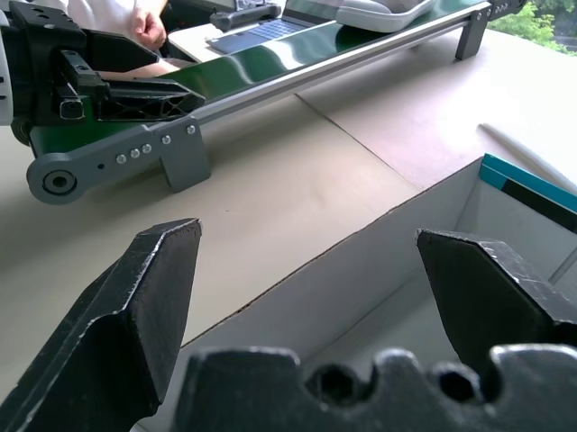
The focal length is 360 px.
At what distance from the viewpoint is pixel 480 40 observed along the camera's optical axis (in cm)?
53.2

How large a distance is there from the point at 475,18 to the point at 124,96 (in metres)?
0.50

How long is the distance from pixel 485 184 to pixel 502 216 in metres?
0.02

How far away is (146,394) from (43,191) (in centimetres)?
24.2

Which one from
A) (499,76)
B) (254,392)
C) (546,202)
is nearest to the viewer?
(254,392)

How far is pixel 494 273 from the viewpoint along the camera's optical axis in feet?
0.23

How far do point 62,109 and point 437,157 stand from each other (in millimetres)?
329

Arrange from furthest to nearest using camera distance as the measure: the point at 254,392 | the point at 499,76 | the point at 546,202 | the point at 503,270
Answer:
the point at 499,76 → the point at 546,202 → the point at 503,270 → the point at 254,392

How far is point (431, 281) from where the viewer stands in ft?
0.31

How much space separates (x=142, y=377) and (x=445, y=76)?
54.5 cm

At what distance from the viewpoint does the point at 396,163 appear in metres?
0.36

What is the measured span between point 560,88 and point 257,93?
394 mm

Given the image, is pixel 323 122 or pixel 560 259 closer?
pixel 560 259

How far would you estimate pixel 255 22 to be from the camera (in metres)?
0.81

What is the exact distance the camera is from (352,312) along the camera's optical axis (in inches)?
8.96

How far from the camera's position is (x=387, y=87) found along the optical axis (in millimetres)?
477

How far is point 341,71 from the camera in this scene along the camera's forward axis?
0.41 metres

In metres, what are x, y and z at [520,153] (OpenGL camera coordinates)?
(0.236, 0.062, -0.353)

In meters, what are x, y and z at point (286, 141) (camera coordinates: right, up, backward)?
(0.001, 0.083, -0.398)

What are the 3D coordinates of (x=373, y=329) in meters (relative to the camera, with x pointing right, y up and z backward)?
(0.059, -0.076, -0.235)

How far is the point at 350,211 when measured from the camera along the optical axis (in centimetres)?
31.6

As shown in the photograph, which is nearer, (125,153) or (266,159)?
(125,153)

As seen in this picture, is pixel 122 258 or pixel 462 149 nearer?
pixel 122 258
